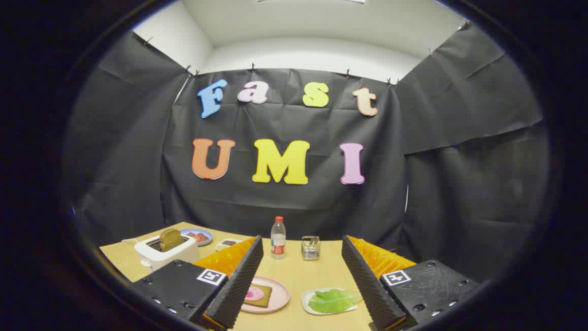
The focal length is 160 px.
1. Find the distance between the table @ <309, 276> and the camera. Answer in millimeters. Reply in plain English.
The z-distance from the camera to the table @ <309, 276> is 468mm.
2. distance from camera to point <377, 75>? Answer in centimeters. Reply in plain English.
Relative to the camera, point <377, 75> sits at a depth of 108.6cm.
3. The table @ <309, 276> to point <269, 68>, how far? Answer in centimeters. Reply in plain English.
As the crow flies, the table @ <309, 276> to point <269, 68> is 155.8cm.
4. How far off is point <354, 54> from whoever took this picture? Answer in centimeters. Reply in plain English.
The distance between the lens and point <354, 54> is 111.8cm.
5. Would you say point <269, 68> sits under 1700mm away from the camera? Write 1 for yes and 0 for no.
1
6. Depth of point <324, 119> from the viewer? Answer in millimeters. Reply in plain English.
Point <324, 119> sits 1069mm from the camera.
